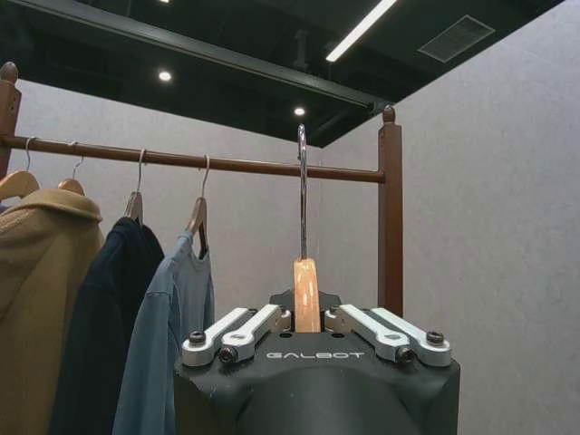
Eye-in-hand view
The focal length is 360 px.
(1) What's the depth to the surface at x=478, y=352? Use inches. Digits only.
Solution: 51.3
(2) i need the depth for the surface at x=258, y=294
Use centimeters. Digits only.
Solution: 233.3
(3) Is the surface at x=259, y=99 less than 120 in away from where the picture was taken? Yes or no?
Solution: no
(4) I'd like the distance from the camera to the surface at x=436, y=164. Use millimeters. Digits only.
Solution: 1618
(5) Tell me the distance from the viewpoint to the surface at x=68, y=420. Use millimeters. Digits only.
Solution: 352
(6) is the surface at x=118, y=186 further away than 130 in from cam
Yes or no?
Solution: no
